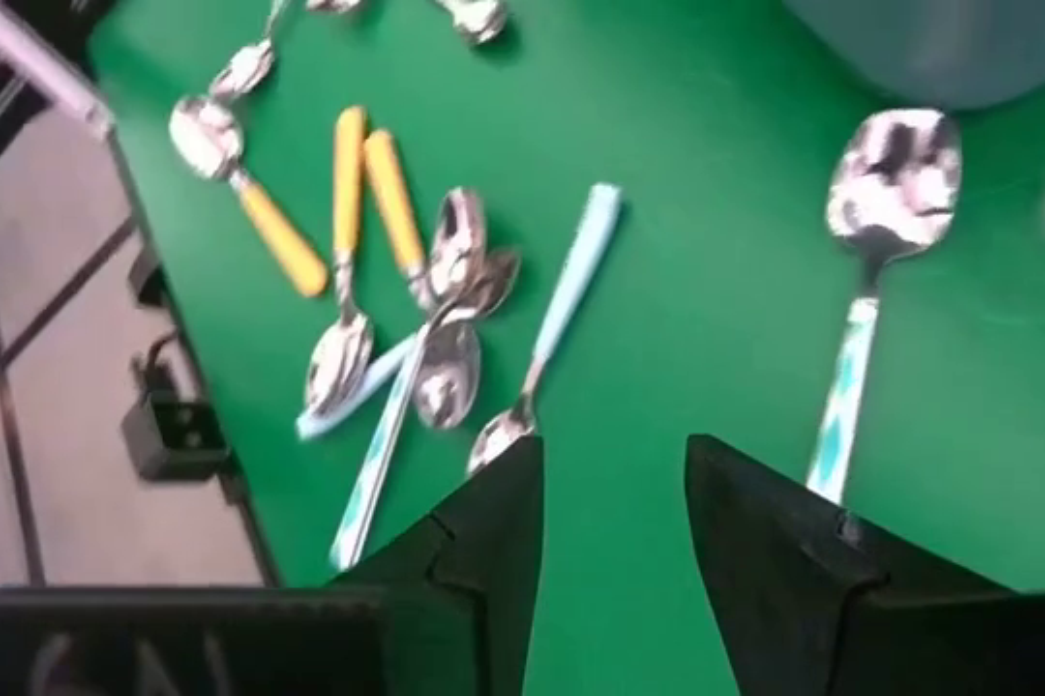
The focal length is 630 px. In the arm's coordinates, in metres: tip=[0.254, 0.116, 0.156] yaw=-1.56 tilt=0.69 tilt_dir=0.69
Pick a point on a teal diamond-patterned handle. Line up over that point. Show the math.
Teal diamond-patterned handle: at (831, 461)
Where the gripper would land: (763, 456)
Error right in the picture ≈ 0.025 m
Error up in the picture ≈ -0.002 m
Picture right, in the arm's axes = (cos(yaw), sin(yaw)) = (cos(-1.56), sin(-1.56)) = (0.011, -1.000)
Picture up, in the arm's axes = (-sin(yaw), cos(yaw)) = (1.000, 0.011)
Move = error right × picture right + error up × picture up = 0.025 × (0.011, -1.000) + (-0.002) × (1.000, 0.011) = (-0.002, -0.025) m
Target = tip + move = (0.254, 0.116) + (-0.002, -0.025) = (0.252, 0.091) m
Length of the move = √((-0.002)² + (-0.025)²) = 0.025 m
Lined up before moving (within 0.02 m)? 0.025 ≥ 0.02, so no
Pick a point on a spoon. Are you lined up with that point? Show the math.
Spoon: at (895, 182)
Where the gripper would land: (763, 456)
Error right in the picture ≈ 0.054 m
Error up in the picture ≈ 0.101 m
Picture right, in the arm's axes = (cos(yaw), sin(yaw)) = (cos(-1.56), sin(-1.56)) = (0.011, -1.000)
Picture up, in the arm's axes = (-sin(yaw), cos(yaw)) = (1.000, 0.011)
Move = error right × picture right + error up × picture up = 0.054 × (0.011, -1.000) + 0.101 × (1.000, 0.011) = (0.102, -0.053) m
Target = tip + move = (0.254, 0.116) + (0.102, -0.053) = (0.356, 0.063) m
Length of the move = √(0.102² + (-0.053)²) = 0.115 m
Lined up (within 0.02 m)? 0.115 ≥ 0.02, so no
